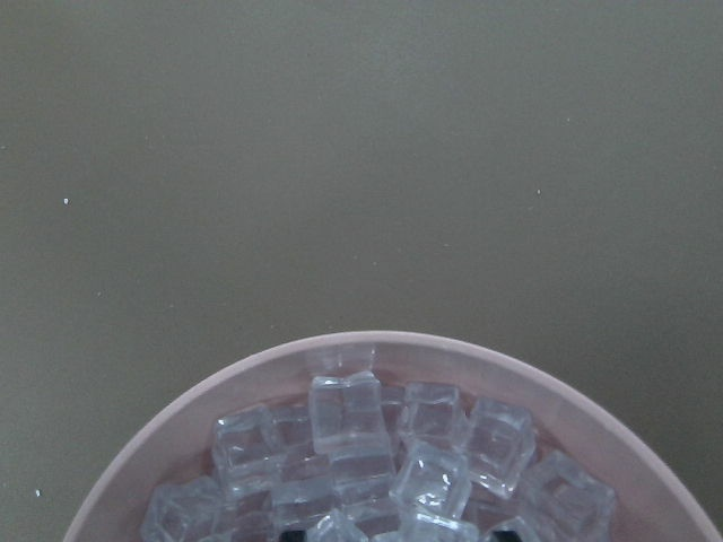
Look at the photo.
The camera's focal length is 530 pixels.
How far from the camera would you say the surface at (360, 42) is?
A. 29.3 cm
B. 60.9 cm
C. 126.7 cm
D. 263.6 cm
A. 29.3 cm
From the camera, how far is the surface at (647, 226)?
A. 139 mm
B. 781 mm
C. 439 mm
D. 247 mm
D. 247 mm
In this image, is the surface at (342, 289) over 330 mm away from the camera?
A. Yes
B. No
B. No
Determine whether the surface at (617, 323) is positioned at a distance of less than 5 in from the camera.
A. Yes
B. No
B. No
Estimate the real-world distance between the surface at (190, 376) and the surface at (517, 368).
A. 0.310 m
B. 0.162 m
B. 0.162 m
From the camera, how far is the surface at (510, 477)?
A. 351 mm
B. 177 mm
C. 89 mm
B. 177 mm
